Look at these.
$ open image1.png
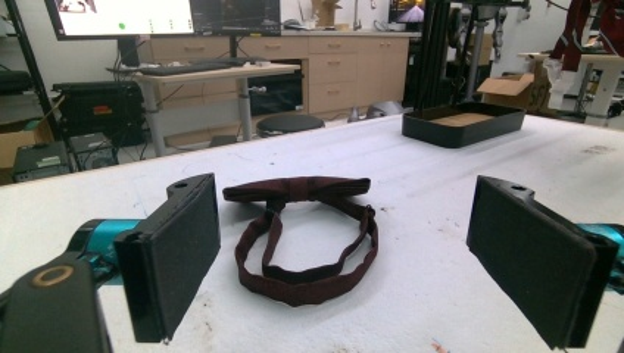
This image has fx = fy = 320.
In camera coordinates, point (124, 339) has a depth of 16cm.
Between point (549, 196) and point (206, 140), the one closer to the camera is point (549, 196).
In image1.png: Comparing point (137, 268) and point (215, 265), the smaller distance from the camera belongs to point (137, 268).
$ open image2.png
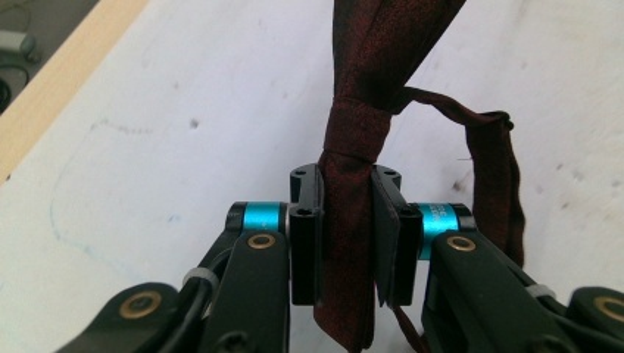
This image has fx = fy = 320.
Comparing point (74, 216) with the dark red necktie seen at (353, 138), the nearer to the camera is the dark red necktie seen at (353, 138).
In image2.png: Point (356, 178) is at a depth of 8cm.
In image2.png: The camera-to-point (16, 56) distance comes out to 115cm.
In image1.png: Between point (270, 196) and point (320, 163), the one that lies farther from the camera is point (320, 163).
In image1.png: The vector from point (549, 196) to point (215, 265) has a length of 30cm.
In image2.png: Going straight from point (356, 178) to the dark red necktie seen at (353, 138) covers 1cm.
